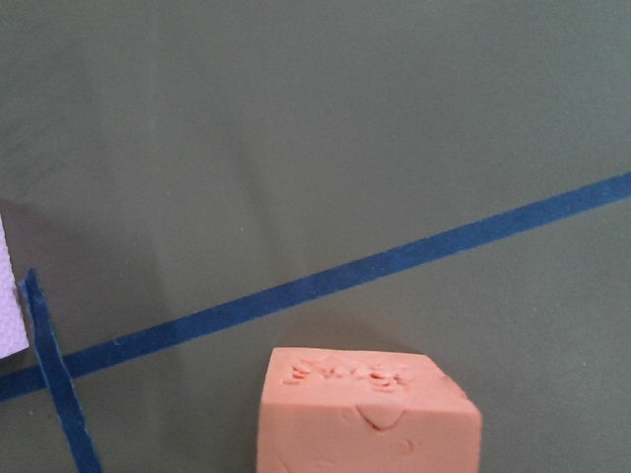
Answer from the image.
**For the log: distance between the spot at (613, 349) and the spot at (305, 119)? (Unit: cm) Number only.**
16

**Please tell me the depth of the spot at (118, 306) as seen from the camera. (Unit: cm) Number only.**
18

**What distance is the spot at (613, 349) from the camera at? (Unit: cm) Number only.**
19

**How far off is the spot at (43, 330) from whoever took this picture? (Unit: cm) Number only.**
18

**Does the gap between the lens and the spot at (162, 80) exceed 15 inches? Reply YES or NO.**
NO

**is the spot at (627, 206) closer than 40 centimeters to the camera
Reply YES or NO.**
YES

